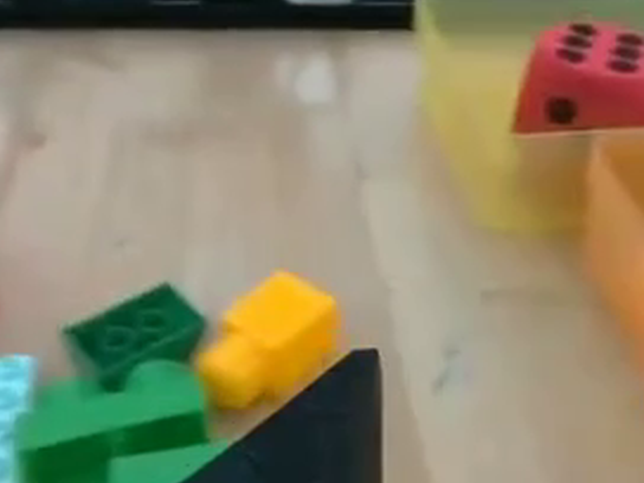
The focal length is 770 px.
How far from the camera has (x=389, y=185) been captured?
1.465 ft

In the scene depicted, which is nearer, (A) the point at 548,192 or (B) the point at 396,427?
(B) the point at 396,427

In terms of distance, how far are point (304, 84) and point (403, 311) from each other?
0.229 meters

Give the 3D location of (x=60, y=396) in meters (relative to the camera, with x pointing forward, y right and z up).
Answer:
(0.300, -0.093, -0.057)

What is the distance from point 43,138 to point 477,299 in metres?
0.275

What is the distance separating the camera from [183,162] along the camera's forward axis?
464mm

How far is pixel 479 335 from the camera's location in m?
0.353

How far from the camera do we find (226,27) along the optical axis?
0.601 m

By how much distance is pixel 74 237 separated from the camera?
16.16 inches

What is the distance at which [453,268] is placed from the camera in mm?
390

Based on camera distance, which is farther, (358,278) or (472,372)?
(358,278)

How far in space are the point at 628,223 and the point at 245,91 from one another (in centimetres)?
29.1

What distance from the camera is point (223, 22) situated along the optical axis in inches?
23.53

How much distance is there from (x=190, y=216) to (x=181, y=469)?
0.183m

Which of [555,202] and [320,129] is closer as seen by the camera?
[555,202]

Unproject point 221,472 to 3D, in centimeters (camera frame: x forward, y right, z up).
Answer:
(7.2, -0.9, -2.1)

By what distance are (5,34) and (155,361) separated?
14.32 inches

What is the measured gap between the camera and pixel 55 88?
1.736 ft

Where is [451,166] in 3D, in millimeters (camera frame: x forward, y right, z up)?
(461, 79, 45)

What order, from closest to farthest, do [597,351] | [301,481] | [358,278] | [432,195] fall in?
[301,481]
[597,351]
[358,278]
[432,195]

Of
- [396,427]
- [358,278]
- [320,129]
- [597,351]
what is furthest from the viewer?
[320,129]

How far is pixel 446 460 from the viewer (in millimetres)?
301

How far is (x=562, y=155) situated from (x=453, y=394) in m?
0.135
